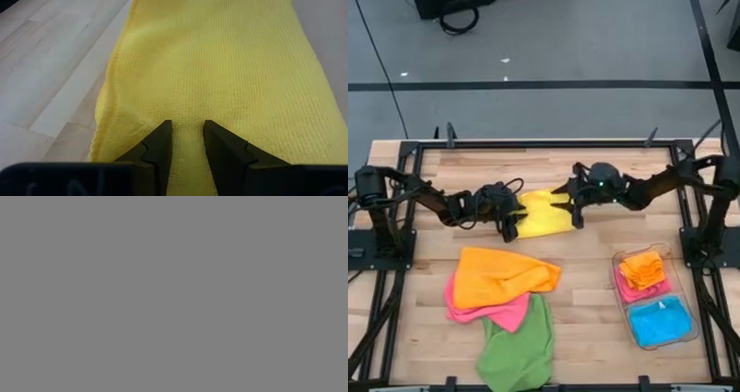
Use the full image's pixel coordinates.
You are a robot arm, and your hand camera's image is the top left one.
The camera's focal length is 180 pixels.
### Work out how far the yellow towel at (188, 149) is from the camera's viewpoint. (in inches) Number only.
4.1

### The point at (241, 53) vs the point at (299, 89), which is nearer the lens?
point at (299, 89)

### If you measured from the camera, would the point at (237, 29) or the point at (233, 81) be closer?
point at (233, 81)

